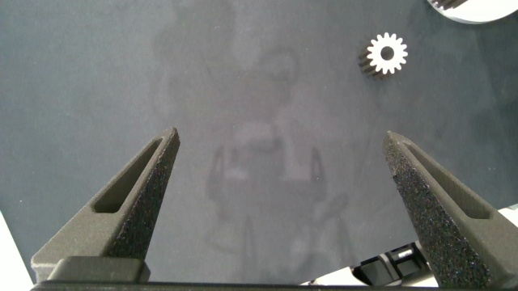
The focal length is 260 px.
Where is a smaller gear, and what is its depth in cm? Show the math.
Location: (382, 59)
Endpoints: (371, 74), (399, 38)
Apparent span = √((399 − 371)² + (74 − 38)²) = 46 px
Physical span ≈ 4.5 cm
Depth = focal length × physical span / apparent span = 260 × 4.5 / 46 = 25.4 cm
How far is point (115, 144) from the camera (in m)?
0.297
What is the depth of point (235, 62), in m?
0.296
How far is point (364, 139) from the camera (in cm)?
30.3
